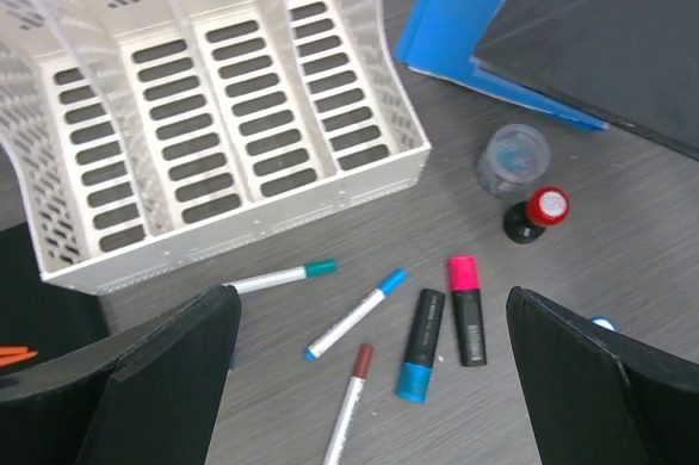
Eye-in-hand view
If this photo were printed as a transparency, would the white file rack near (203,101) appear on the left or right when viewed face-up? left
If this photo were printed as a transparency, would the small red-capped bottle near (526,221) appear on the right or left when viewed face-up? right
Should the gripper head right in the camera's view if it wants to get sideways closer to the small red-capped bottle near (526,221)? yes
